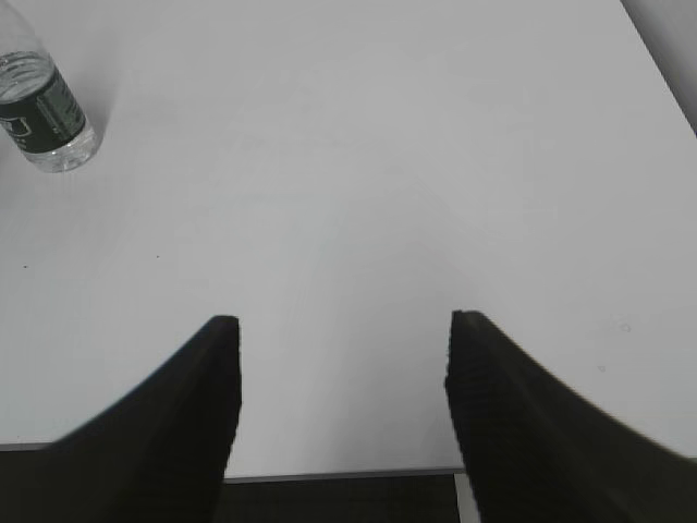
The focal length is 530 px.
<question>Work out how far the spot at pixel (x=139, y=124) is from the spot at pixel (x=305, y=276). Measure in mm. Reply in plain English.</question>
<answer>Going straight from the spot at pixel (x=139, y=124) to the spot at pixel (x=305, y=276) covers 215 mm.</answer>
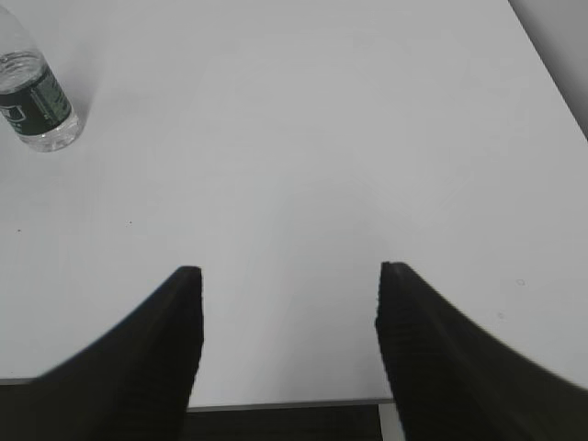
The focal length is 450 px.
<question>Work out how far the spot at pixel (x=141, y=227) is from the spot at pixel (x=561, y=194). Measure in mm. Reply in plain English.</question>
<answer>Going straight from the spot at pixel (x=141, y=227) to the spot at pixel (x=561, y=194) covers 389 mm.</answer>
